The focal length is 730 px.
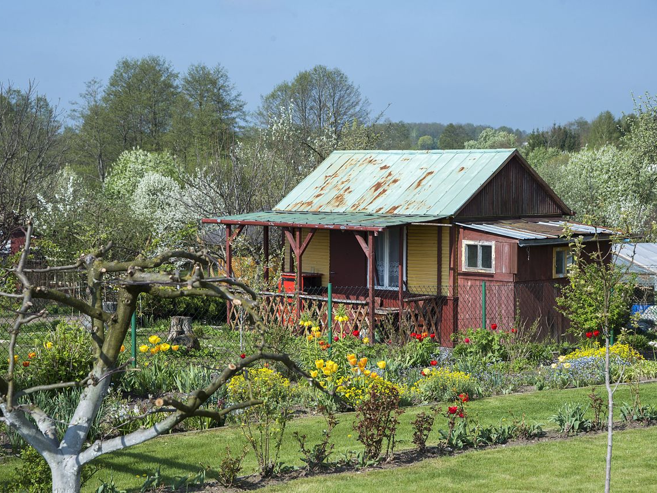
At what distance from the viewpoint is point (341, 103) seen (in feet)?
173

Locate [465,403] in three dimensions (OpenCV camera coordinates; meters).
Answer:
(1.65, 1.89, 8.83)

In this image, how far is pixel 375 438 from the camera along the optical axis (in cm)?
704

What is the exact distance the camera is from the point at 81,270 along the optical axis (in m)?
5.21

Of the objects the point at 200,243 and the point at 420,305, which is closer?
the point at 420,305

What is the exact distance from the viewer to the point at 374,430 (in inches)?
285

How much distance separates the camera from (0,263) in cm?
1286

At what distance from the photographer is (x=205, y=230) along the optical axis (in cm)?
2614

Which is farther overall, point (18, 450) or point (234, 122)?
point (234, 122)

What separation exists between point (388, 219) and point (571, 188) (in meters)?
24.1

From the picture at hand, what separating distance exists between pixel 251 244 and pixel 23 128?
8391 mm

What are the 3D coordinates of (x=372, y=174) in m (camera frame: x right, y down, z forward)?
(1.14, -1.86, 19.05)

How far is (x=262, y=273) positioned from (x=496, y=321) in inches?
199

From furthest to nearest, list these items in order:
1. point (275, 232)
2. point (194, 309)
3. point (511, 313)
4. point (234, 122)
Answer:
1. point (234, 122)
2. point (275, 232)
3. point (194, 309)
4. point (511, 313)

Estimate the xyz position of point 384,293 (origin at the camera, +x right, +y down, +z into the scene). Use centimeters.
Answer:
(132, 111, 1727)

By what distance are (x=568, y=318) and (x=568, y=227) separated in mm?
9245

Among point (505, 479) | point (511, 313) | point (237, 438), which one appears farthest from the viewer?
point (511, 313)

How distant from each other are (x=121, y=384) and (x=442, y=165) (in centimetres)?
1076

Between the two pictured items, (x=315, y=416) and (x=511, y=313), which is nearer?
(x=315, y=416)

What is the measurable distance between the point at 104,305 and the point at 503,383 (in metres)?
7.87

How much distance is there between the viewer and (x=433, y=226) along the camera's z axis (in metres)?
16.6

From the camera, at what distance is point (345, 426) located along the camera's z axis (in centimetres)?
855

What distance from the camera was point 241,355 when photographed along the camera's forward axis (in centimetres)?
1038
